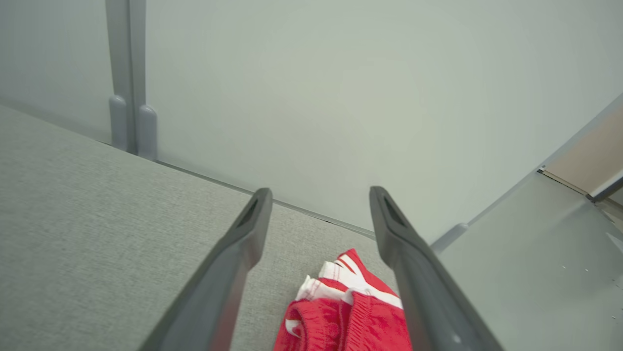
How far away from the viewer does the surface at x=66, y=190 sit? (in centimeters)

23.5

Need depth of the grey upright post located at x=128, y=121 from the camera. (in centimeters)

58.1

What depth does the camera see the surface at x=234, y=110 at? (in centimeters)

55.7

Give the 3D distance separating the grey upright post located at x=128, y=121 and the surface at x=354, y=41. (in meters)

0.553

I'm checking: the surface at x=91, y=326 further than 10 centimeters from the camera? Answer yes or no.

yes

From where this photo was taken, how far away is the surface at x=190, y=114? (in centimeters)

56.6

